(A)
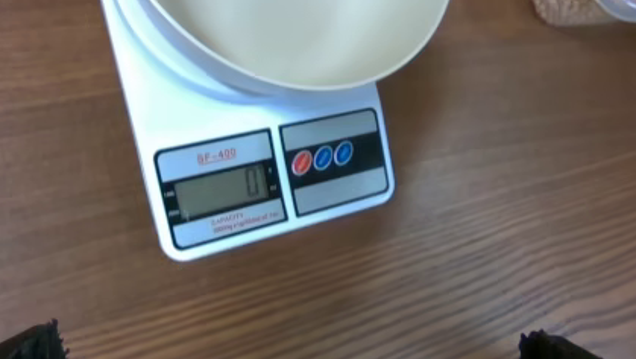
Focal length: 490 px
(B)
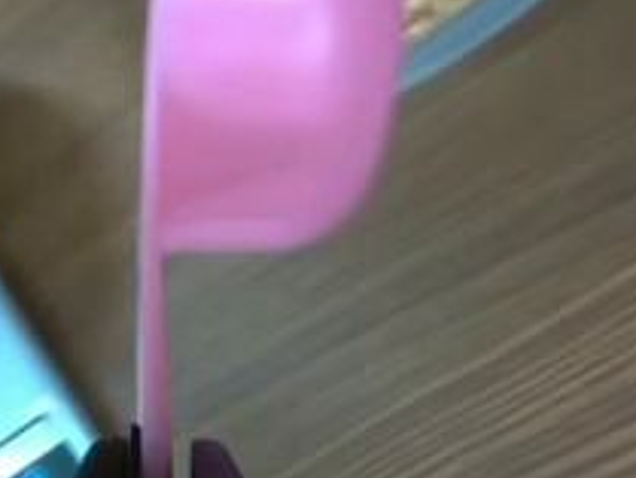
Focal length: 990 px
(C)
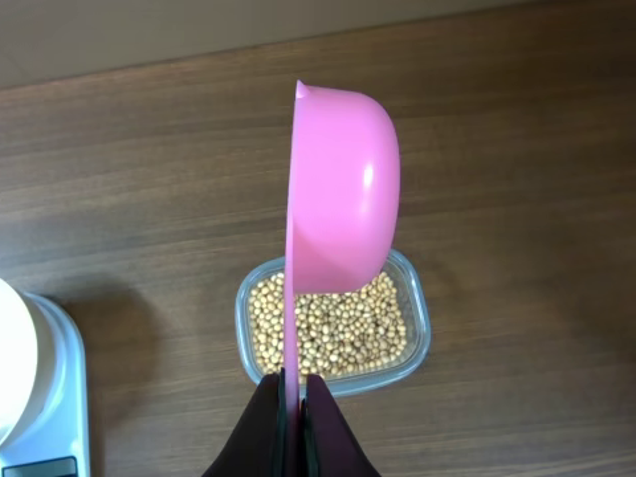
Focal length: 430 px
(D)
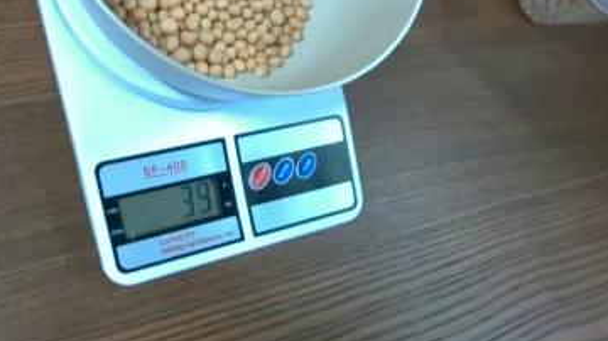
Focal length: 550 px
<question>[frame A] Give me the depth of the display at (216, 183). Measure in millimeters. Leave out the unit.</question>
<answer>273</answer>
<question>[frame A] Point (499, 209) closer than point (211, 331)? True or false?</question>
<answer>false</answer>
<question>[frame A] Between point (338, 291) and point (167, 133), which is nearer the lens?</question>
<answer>point (167, 133)</answer>
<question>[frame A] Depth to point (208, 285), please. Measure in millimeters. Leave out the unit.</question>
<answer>285</answer>
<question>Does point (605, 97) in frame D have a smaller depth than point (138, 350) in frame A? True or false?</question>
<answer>false</answer>
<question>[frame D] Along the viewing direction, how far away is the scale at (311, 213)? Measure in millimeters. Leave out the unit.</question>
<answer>310</answer>
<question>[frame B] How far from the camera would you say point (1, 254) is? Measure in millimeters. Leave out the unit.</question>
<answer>461</answer>
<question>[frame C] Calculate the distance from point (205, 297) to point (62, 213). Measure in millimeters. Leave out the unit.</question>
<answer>189</answer>
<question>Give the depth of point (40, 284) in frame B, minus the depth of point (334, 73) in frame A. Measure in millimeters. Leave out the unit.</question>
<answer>198</answer>
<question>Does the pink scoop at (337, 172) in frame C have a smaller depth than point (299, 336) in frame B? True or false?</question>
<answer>true</answer>
